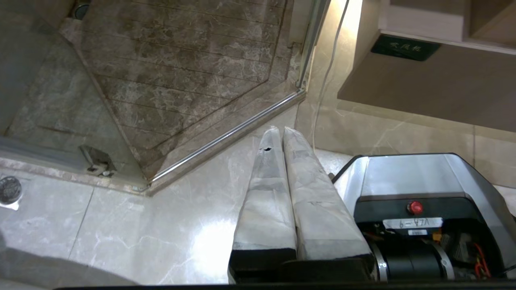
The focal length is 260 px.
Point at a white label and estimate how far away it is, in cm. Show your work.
Location: (416, 222)
Edges: (383, 224), (442, 222)
Apparent size = √((442 − 383)² + (224 − 222)²) = 59 px
True size ≈ 12.2 cm
Distance = focal length × true size / apparent size = 260 × 12.2 / 59 = 53.8 cm
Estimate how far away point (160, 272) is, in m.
0.686
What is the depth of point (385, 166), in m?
0.539
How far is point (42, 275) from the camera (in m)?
0.686
